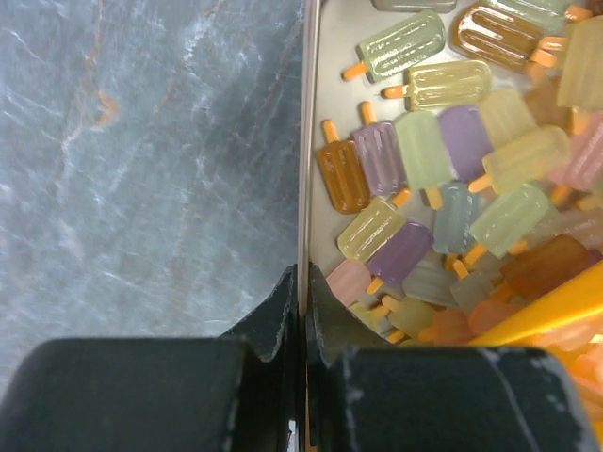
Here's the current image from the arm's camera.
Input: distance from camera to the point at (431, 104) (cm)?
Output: 13.4 centimetres.
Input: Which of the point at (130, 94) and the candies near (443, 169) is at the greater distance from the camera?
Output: The point at (130, 94).
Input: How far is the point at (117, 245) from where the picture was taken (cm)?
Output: 20.1 centimetres.
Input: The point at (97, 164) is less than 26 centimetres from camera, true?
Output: Yes.
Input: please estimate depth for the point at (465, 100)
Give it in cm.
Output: 13.3 centimetres.
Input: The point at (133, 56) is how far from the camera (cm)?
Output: 17.1 centimetres.
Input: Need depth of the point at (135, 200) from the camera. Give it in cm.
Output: 19.1 centimetres.
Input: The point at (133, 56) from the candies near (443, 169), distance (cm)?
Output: 14.8 centimetres.
